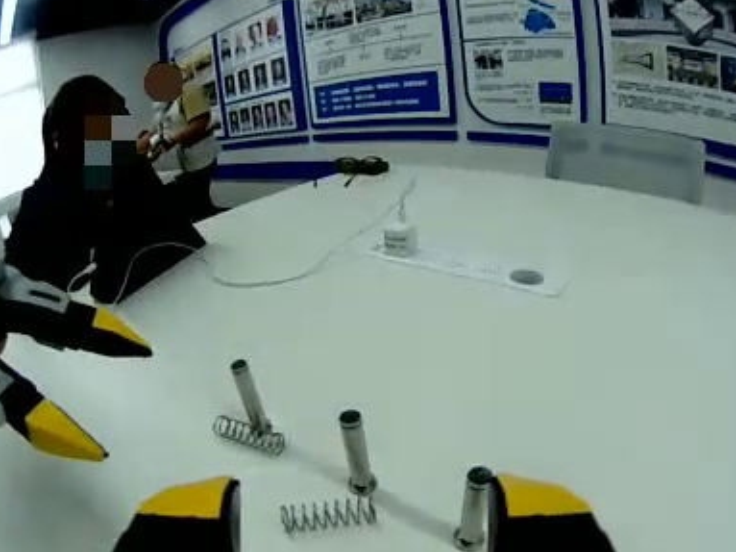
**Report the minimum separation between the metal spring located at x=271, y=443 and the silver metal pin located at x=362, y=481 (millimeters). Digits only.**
57

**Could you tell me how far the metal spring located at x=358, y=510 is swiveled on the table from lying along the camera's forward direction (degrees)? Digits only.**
86

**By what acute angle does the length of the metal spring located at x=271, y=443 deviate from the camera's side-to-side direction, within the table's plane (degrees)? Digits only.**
23

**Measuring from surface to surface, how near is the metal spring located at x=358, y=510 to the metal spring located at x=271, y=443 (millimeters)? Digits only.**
47

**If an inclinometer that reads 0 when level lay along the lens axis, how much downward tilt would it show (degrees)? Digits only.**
24

